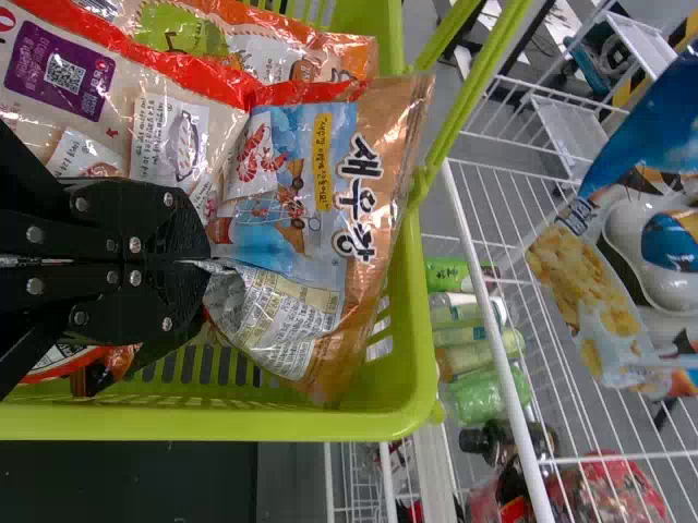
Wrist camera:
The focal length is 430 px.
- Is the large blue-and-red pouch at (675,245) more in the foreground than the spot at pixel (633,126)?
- yes
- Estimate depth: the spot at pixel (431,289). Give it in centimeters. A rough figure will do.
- approx. 69 centimeters
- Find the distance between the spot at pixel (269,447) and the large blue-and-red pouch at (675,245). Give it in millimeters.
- approx. 765 millimeters
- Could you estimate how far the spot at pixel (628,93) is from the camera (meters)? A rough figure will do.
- approx. 1.94 meters
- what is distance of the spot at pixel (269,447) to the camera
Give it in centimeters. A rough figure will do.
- approx. 85 centimeters
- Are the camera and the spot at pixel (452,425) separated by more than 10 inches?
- yes
